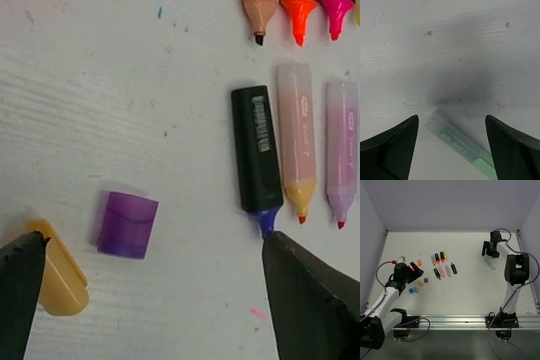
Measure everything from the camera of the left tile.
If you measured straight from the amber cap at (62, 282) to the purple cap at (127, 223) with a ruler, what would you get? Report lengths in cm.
~4.2 cm
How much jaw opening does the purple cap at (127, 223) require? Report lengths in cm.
~2.5 cm
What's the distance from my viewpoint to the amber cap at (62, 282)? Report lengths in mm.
~203 mm
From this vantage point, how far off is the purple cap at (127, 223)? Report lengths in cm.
~22.6 cm
